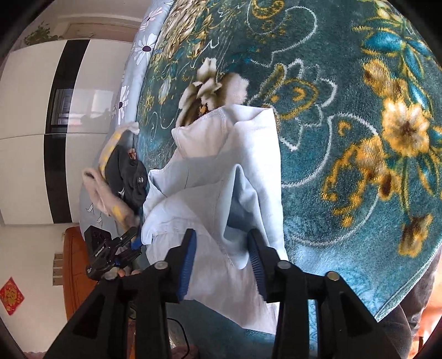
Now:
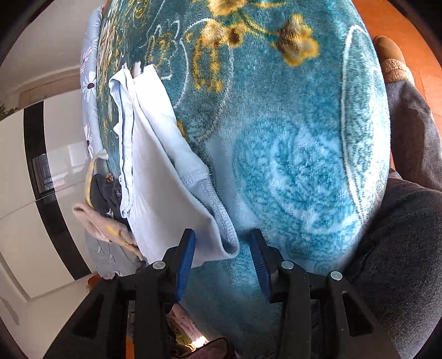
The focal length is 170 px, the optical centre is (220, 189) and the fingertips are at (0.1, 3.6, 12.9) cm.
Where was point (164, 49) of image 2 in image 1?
[301, 105]
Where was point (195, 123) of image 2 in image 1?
[299, 223]
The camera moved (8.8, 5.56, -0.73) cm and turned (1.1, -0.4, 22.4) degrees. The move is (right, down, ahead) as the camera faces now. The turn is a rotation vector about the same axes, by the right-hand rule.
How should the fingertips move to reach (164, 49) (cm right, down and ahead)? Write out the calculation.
Match in image 1: (301, 105)
Lens distortion: too large to triangulate
Estimated depth ≈ 11.7 cm
Right of the camera ≈ -5.5 cm
Down from the camera ≈ -13.8 cm
From the fingertips = (right, down, depth) - fingertips = (-5.5, -13.8, 11.7) - (0.1, 3.6, 12.9) = (-5.6, -17.4, -1.2) cm
Would the fingertips close on that exact spot? no
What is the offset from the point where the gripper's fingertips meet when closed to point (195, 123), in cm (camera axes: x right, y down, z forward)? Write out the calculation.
Match in image 1: (299, 223)
Lens distortion: too large to triangulate
Estimated depth ≈ 12.6 cm
Right of the camera ≈ -1.9 cm
Down from the camera ≈ -5.2 cm
From the fingertips = (right, down, depth) - fingertips = (-1.9, -5.2, 12.6) - (0.1, 3.6, 12.9) = (-2.0, -8.8, -0.3) cm
Would the fingertips close on that exact spot? no
